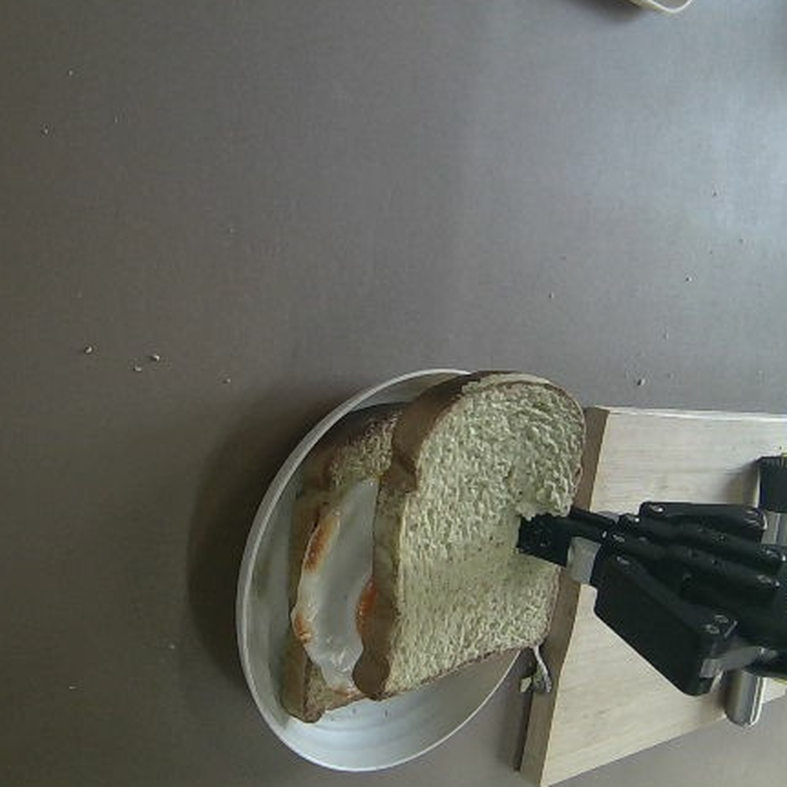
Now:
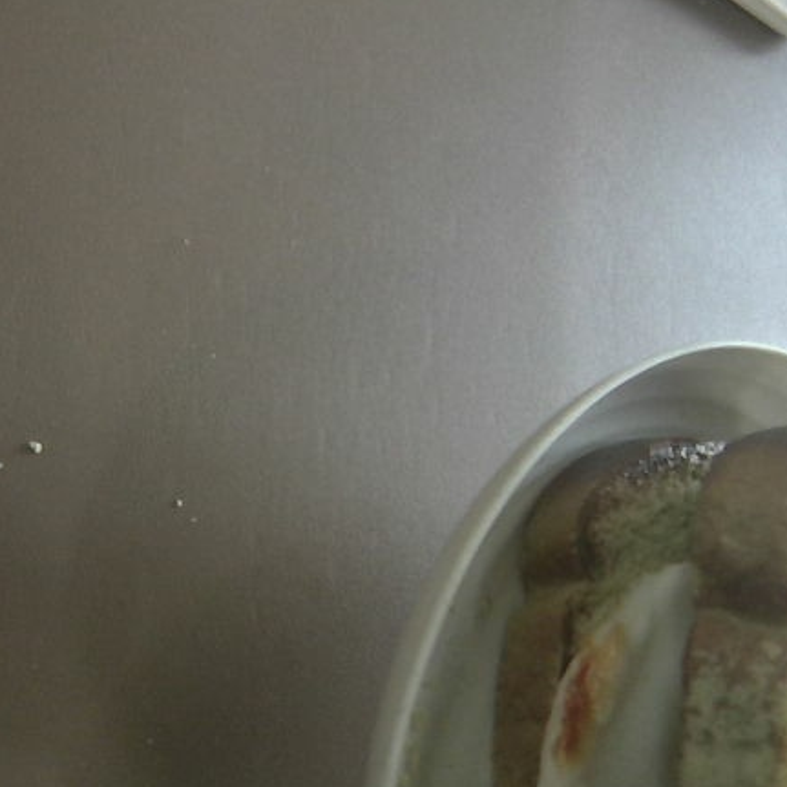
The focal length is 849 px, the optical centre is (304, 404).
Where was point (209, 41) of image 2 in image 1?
[245, 96]
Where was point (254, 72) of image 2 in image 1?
[271, 112]
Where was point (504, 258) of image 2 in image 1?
[419, 213]
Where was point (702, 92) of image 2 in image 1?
[574, 66]
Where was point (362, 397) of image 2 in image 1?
[327, 312]
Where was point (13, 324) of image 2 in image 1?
[142, 291]
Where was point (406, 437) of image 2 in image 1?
[350, 333]
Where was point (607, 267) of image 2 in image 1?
[487, 209]
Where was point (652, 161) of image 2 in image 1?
[529, 127]
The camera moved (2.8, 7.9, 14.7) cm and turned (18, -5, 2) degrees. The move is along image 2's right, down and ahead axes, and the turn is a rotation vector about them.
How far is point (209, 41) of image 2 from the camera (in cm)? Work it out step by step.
Match in image 1: (245, 96)
Lens distortion: small
With the camera's turn undone = (245, 96) rotated by (-18, 5, -2) degrees = (316, 377)
Parallax in y = 377 - 41 = 336 px
Pixels from centre = 377 - 404 = -27 px
Depth = (focal length * move down - pixels from centre * move ahead) / parallax = (849 * 7.9 - (-27) * 14.7) / 336 = (6707.1 - (-396.9)) / 336 = 7104 / 336 = 21.1 cm
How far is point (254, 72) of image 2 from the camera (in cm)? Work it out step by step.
Match in image 1: (271, 112)
Lens distortion: small
With the camera's turn undone = (271, 112) rotated by (-18, 5, -2) degrees = (340, 390)
Parallax in y = 390 - 72 = 318 px
Pixels from centre = 390 - 404 = -14 px
Depth = (focal length * move down - pixels from centre * move ahead) / parallax = (849 * 7.9 - (-14) * 14.7) / 318 = (6707.1 - (-205.8)) / 318 = 6912.9 / 318 = 21.7 cm
